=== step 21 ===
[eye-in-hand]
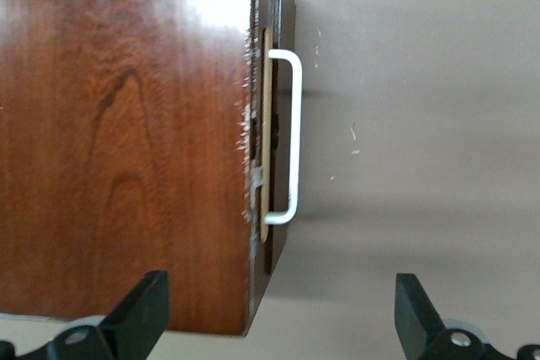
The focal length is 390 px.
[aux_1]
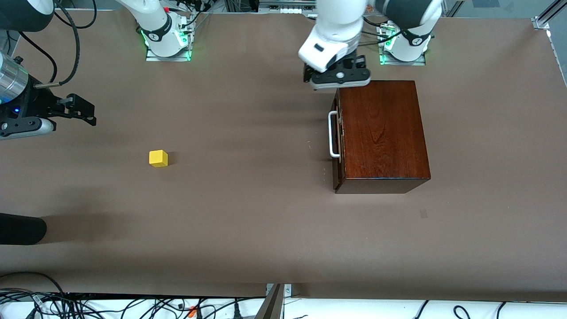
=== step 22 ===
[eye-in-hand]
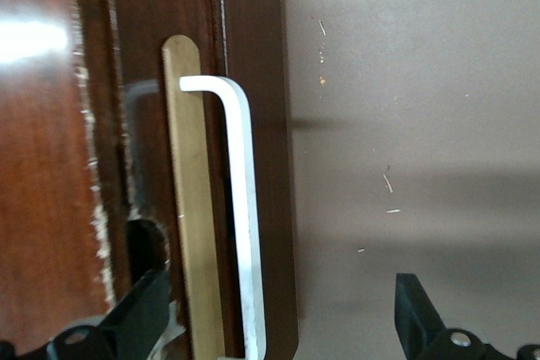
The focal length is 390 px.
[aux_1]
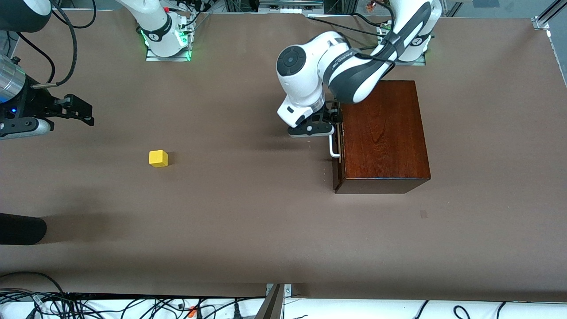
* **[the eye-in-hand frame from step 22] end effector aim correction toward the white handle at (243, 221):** left: 21 millimeters, up: 18 millimeters
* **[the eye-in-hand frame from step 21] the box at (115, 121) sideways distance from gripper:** left: 151 millimeters
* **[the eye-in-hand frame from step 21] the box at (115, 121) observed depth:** 323 millimeters
